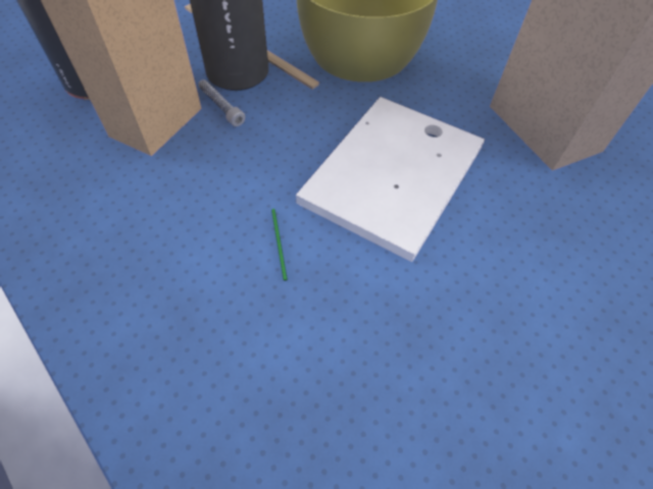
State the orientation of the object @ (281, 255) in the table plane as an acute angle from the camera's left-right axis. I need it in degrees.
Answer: roughly 79°
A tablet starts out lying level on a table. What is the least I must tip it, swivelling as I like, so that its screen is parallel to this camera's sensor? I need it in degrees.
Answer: roughly 34°
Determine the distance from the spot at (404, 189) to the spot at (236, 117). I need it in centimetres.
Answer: roughly 17cm
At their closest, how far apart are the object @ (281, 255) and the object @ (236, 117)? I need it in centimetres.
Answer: roughly 11cm
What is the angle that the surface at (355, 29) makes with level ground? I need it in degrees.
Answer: roughly 89°
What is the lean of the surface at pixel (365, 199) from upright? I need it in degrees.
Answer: roughly 90°
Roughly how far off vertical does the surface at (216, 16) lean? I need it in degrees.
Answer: roughly 0°
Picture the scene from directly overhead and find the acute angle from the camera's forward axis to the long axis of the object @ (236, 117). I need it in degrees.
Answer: roughly 41°
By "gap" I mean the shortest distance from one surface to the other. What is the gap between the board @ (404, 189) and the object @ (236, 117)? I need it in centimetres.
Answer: roughly 10cm
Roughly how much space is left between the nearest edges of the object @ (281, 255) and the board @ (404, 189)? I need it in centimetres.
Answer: roughly 2cm
